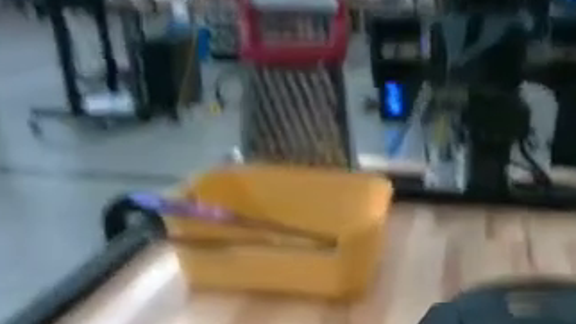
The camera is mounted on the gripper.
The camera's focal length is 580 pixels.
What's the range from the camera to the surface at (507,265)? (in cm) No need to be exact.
57 centimetres
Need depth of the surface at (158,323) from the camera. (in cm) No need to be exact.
52 centimetres
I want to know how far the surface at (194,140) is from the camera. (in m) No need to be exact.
3.89 metres
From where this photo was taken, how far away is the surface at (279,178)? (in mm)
638 millimetres
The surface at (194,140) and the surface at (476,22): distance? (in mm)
3506 millimetres
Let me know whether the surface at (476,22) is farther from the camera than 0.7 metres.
No
